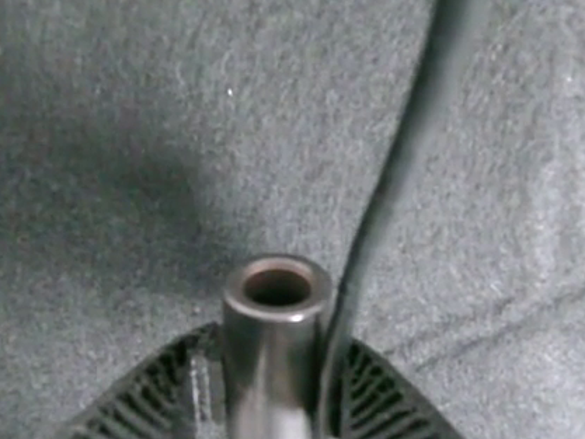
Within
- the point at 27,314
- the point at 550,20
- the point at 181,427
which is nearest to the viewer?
the point at 181,427

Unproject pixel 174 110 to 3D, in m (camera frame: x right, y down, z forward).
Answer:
(-0.025, -0.023, 0.134)

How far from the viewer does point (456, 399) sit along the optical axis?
15.2 centimetres

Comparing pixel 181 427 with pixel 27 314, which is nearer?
pixel 181 427

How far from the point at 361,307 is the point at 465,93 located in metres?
0.052

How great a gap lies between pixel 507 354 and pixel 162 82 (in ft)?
0.327

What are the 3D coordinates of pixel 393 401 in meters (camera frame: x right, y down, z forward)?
(0.016, 0.030, 0.101)

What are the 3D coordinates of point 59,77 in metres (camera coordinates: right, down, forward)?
(-0.048, -0.029, 0.133)

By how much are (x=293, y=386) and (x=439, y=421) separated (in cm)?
2.8

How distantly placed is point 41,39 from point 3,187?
33 mm

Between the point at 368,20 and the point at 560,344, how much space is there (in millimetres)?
86

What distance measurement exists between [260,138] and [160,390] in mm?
57

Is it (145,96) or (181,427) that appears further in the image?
(145,96)

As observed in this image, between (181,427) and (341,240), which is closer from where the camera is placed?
(181,427)

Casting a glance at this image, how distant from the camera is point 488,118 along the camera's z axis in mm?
133

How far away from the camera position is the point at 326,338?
0.115m

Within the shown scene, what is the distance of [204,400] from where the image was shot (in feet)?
0.381

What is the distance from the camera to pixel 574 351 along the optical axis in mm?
147

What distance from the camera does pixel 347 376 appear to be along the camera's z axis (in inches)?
4.39

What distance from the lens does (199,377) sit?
11.5 cm

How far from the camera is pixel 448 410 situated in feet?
0.503

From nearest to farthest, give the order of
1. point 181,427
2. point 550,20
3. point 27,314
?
point 181,427 → point 550,20 → point 27,314

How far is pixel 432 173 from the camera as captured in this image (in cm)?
13.7
